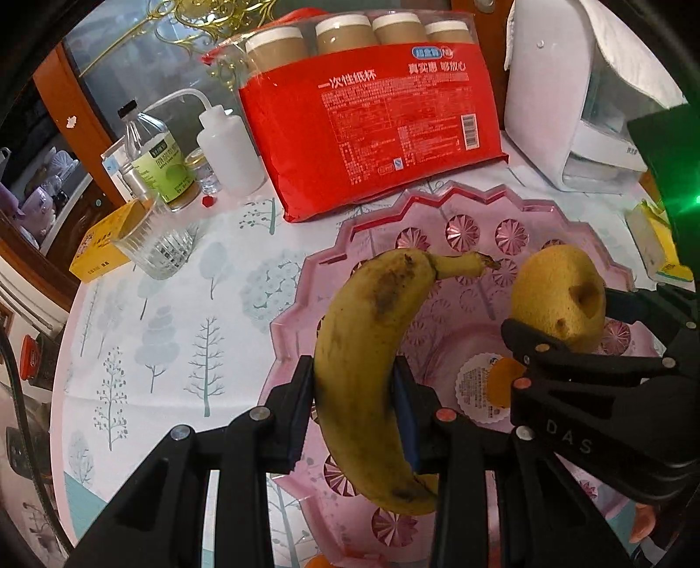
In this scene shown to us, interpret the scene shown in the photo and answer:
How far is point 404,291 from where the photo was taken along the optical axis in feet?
0.373

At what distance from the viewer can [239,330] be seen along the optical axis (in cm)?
22.9

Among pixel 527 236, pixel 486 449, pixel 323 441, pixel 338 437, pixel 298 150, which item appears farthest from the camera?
pixel 298 150

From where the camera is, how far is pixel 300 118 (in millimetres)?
192

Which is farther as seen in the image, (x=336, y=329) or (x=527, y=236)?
(x=527, y=236)

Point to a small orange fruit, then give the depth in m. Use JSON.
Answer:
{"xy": [503, 380], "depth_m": 0.146}

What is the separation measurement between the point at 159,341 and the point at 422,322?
0.865 feet

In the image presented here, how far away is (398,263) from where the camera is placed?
11.9cm

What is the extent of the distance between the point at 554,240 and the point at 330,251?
7.08 inches

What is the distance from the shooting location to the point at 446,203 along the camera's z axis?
184 millimetres

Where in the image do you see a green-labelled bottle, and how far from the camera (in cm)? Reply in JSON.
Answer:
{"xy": [158, 161], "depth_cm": 26.9}

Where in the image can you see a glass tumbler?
[153, 244]

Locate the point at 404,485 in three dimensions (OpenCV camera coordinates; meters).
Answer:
(0.023, 0.079, 0.090)

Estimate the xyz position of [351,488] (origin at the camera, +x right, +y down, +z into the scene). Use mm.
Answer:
(2, 103, 117)

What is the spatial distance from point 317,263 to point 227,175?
0.772ft

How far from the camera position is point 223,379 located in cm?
20.8

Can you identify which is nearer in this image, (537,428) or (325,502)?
(537,428)

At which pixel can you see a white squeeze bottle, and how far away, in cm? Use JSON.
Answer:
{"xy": [228, 153], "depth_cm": 27.3}

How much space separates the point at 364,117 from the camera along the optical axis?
0.204 m

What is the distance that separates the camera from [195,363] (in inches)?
8.58

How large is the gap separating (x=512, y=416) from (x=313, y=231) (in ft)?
0.802

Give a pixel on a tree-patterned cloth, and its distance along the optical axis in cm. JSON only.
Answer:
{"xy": [175, 306], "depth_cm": 25.5}

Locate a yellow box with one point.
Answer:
[105,249]
